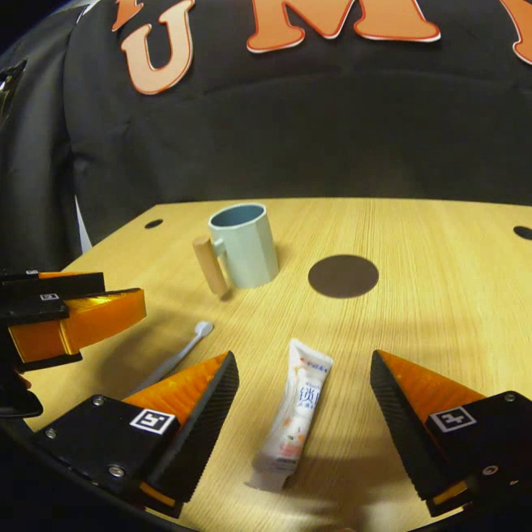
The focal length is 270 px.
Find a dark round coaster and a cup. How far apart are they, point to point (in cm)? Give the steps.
Dark round coaster: pixel (343, 275), depth ≈ 36.2 cm
Cup: pixel (238, 242), depth ≈ 31.9 cm
Offset across the image ≈ 14.2 cm
Depth offset = 36.2 - 31.9 = 4.3 cm
Total distance = sqrt(offset across the image^2 + depth offset^2) = sqrt(14.2^2 + 4.3^2) = 14.8 cm
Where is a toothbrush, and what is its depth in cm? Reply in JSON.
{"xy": [203, 328], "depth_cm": 30.3}
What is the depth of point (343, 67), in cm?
39.8
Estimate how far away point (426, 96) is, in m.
0.39
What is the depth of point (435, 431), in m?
0.06
